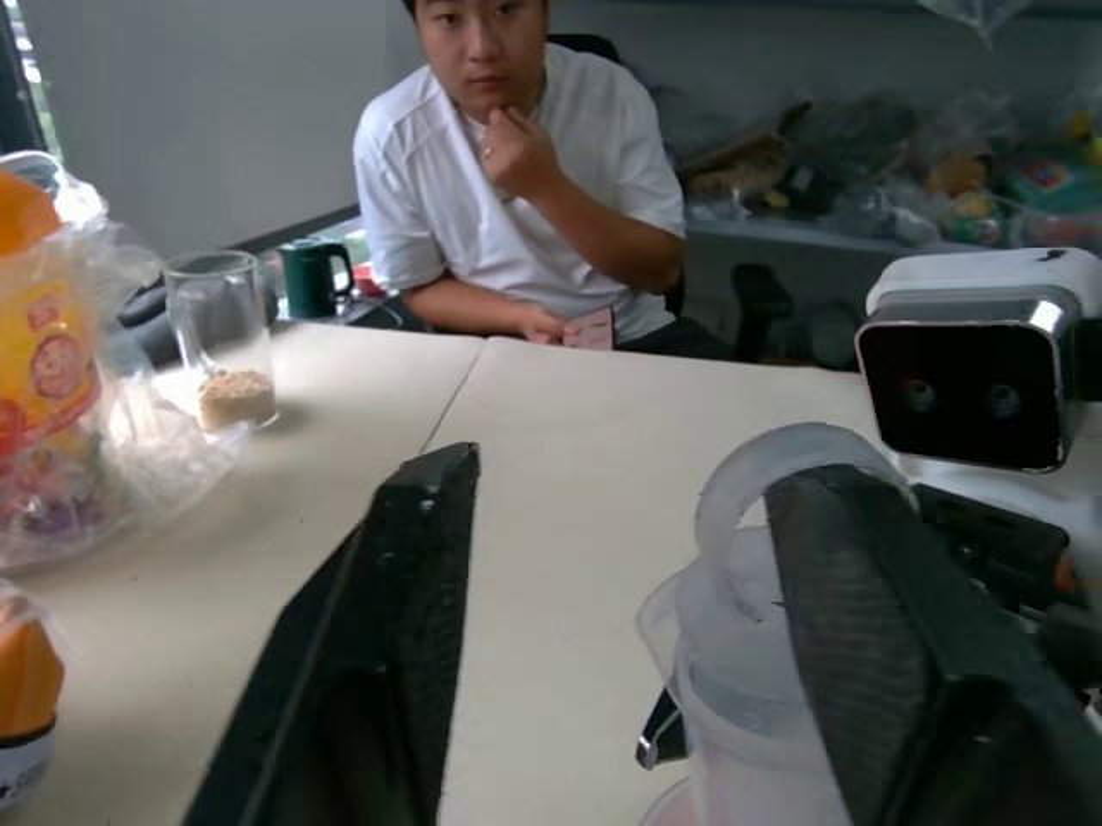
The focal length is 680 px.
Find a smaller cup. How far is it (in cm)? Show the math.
Location: (216, 288)
Opposite edges: (210, 253), (231, 424)
Apparent size = sqrt((231 - 210)^2 + (424 - 253)^2) = 172 px
Actual size: about 13.5 cm
Depth = focal length * actual size / apparent size = 680 * 13.5 / 172 = 53.4 cm
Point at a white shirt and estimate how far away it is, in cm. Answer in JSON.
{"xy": [434, 214], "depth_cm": 96.2}
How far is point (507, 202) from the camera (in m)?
0.943
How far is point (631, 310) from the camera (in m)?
1.048
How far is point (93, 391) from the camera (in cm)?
39.1
